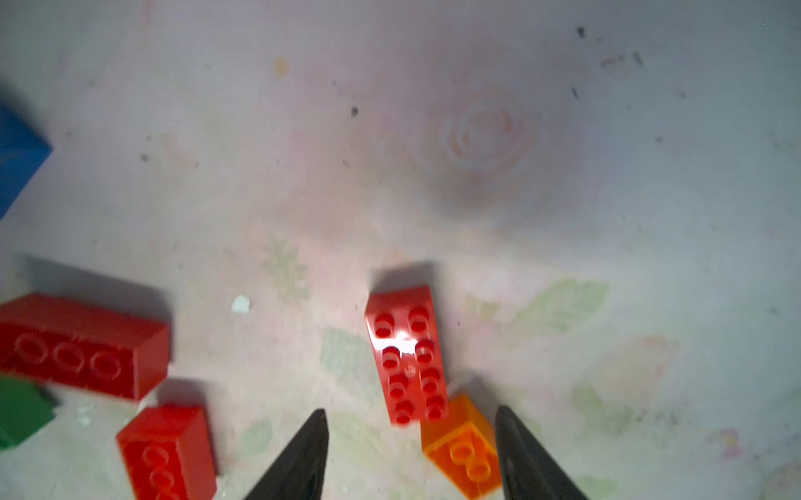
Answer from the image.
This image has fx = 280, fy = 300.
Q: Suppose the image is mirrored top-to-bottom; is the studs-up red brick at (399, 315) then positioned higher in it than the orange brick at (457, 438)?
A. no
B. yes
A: A.
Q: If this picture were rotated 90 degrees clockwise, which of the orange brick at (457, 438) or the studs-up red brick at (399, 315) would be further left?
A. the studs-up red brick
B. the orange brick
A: B.
